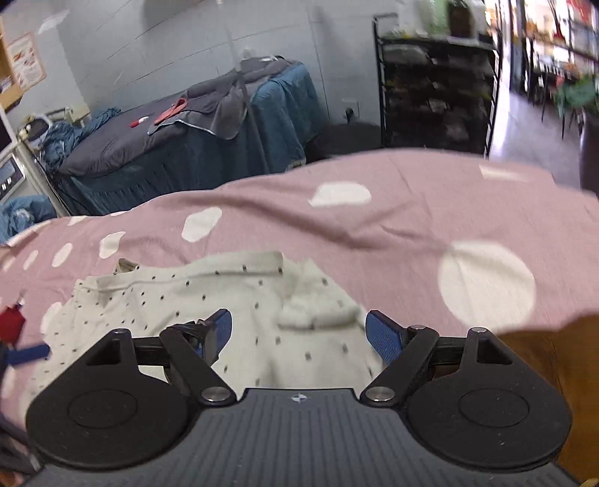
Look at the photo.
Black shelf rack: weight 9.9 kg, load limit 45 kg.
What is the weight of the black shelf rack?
9.9 kg
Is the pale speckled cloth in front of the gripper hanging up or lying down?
Lying down, loosely bunched.
Distance from point <239, 54> to the black shelf rack at <434, 89>?
It's about 103 cm.
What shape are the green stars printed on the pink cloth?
They're white round spots, not green stars.
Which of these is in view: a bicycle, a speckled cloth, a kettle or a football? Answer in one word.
Cloth
